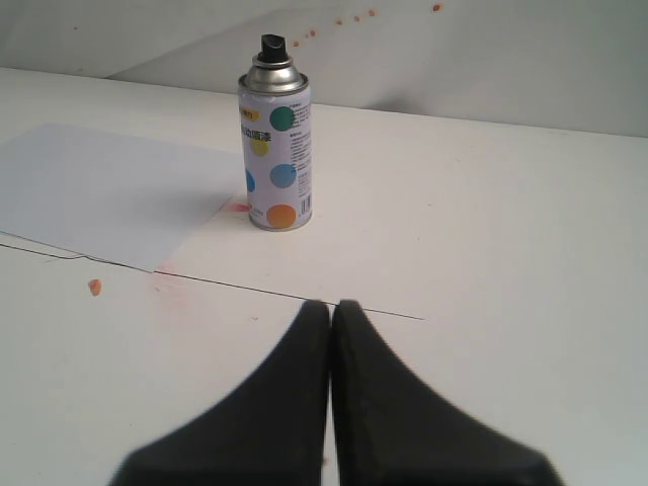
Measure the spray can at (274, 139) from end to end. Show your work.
Real size ≈ 16.8 cm
Endpoints: (273, 35), (276, 230)
Size in pixels = √((276 − 273)² + (230 − 35)²) = 195 px
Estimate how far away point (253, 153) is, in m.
0.422
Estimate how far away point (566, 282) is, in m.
0.410
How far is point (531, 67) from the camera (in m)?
0.634
